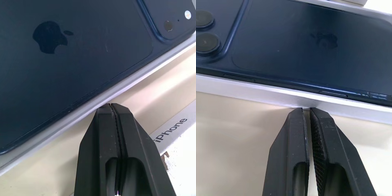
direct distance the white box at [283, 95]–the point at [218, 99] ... 4.6 centimeters
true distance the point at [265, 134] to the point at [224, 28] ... 7.5 centimeters
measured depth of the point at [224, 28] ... 10.4 centimeters
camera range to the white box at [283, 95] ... 9.3 centimeters
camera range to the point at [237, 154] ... 9.0 centimeters
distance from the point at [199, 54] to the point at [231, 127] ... 4.7 centimeters
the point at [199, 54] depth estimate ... 9.2 centimeters
